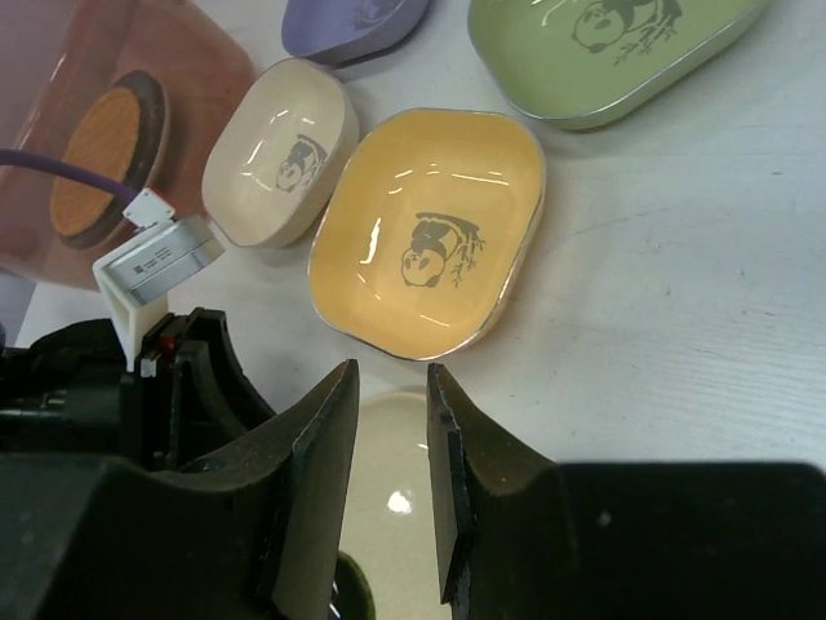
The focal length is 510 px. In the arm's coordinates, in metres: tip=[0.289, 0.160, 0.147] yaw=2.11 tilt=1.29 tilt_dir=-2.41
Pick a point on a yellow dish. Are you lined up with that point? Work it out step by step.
Yellow dish: at (429, 226)
Spot straight below the gripper: (550, 424)
Error right in the image ≈ -0.065 m
Error up in the image ≈ 0.129 m
Image right, in the arm's axes = (cos(yaw), sin(yaw)) = (cos(2.11), sin(2.11)) = (-0.513, 0.858)
Image up, in the arm's axes = (-sin(yaw), cos(yaw)) = (-0.858, -0.513)
Move = error right × image right + error up × image up = -0.065 × (-0.513, 0.858) + 0.129 × (-0.858, -0.513) = (-0.077, -0.122) m
Goal = tip + move = (0.289, 0.160) + (-0.077, -0.122) = (0.212, 0.038) m
Distance to move = √((-0.077)² + (-0.122)²) = 0.144 m
Lined up (within 0.02 m)? 0.144 ≥ 0.02, so no
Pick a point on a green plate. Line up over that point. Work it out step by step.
Green plate: at (574, 63)
Spot straight below the gripper: (550, 424)
Error right in the image ≈ 0.037 m
Error up in the image ≈ 0.203 m
Image right, in the arm's axes = (cos(yaw), sin(yaw)) = (cos(2.11), sin(2.11)) = (-0.513, 0.858)
Image up, in the arm's axes = (-sin(yaw), cos(yaw)) = (-0.858, -0.513)
Move = error right × image right + error up × image up = 0.037 × (-0.513, 0.858) + 0.203 × (-0.858, -0.513) = (-0.193, -0.072) m
Goal = tip + move = (0.289, 0.160) + (-0.193, -0.072) = (0.096, 0.088) m
Distance to move = √((-0.193)² + (-0.072)²) = 0.206 m
Already lined up (within 0.02 m)? 0.206 ≥ 0.02, so no
